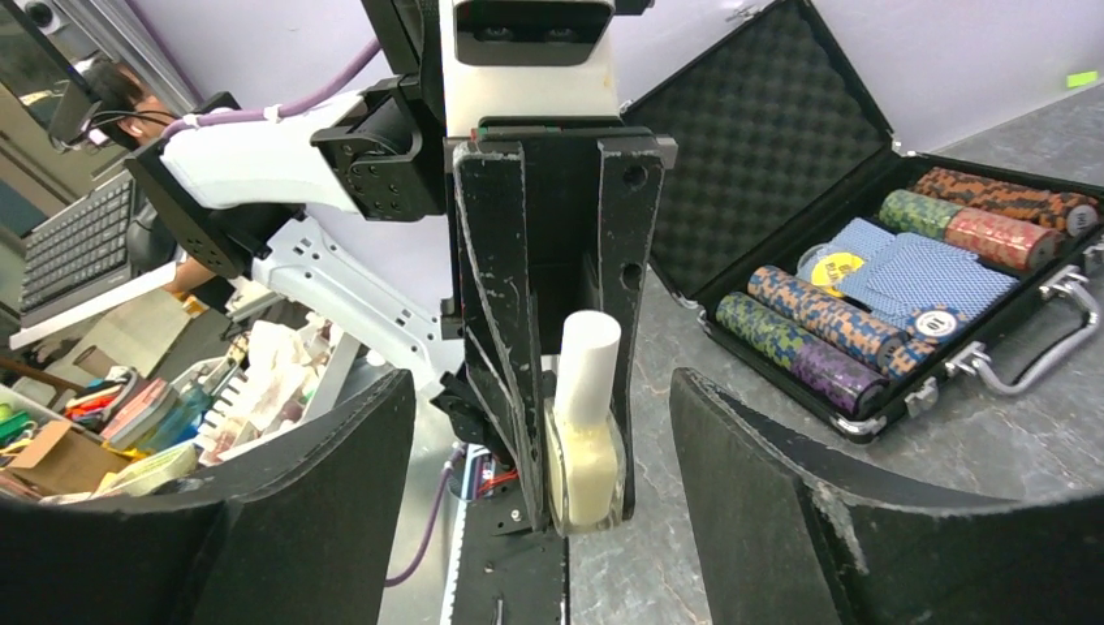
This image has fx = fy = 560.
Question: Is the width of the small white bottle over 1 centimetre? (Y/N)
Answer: Y.

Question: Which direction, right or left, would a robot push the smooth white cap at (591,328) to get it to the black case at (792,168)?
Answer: right

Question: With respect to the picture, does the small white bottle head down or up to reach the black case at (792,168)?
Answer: up

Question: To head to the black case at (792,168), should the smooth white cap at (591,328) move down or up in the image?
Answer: up

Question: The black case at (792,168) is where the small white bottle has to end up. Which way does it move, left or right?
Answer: right

